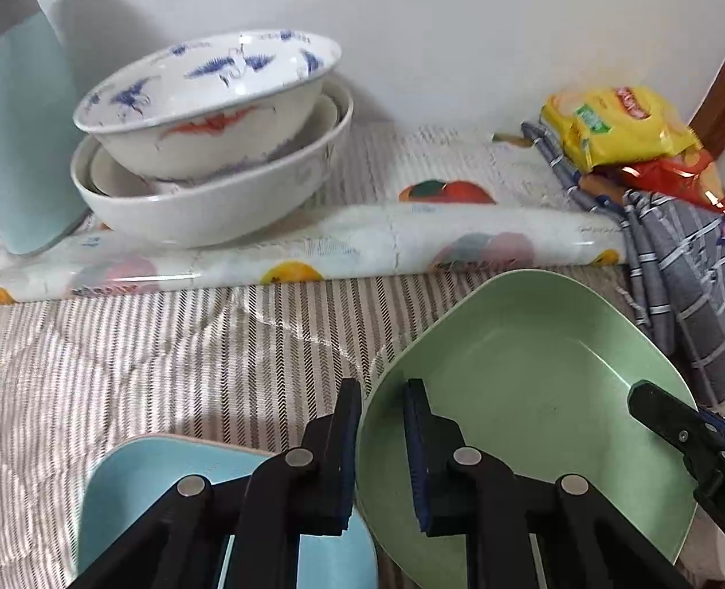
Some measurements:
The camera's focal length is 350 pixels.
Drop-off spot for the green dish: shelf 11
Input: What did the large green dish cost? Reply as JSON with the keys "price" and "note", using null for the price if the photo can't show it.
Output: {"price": null, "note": "The photo does not show what the green dish cost."}
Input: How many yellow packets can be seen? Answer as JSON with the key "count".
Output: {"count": 1}
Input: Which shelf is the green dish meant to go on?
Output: The green dish is meant to go on shelf 11.
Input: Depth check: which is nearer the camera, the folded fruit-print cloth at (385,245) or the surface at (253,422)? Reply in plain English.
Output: It's the surface at (253,422).
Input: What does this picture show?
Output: A black gripper reaches over a striped quilted cover towards a green dish, with a light blue dish, stacked white bowls, patterned cloths and shiny packets around it.
